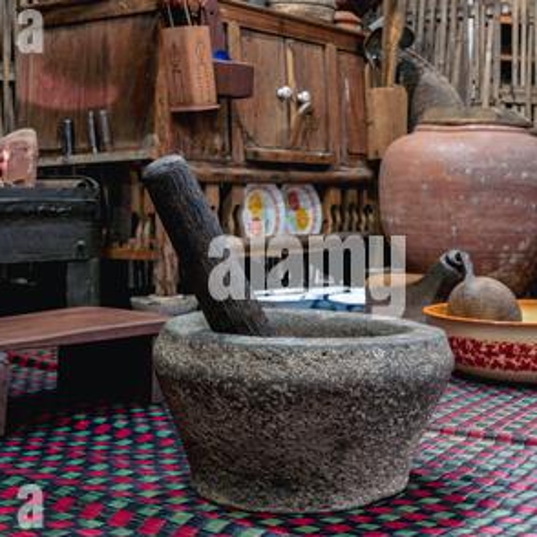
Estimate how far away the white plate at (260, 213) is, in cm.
445.3
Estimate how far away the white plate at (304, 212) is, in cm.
474.6
